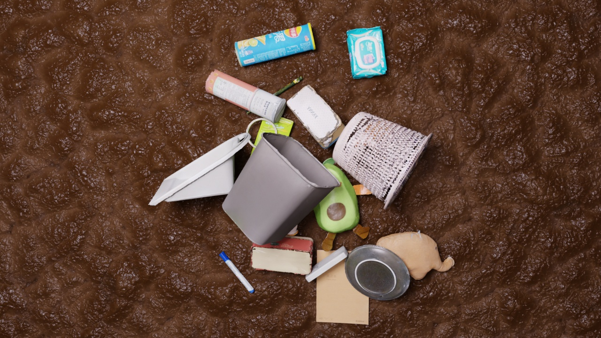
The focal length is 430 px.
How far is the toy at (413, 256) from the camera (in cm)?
117.7
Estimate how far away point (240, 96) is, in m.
1.133
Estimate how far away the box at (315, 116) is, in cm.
114.7
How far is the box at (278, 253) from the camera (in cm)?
118.7
